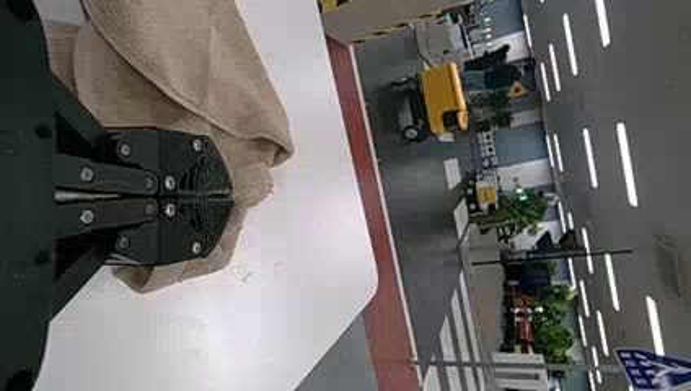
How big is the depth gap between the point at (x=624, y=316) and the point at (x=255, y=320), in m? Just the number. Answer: 6.51
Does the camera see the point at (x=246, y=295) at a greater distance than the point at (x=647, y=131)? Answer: no
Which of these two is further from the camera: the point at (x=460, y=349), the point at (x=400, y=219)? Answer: point at (x=460, y=349)
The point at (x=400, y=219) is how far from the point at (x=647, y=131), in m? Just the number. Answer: 3.43
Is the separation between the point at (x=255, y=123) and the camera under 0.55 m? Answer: yes
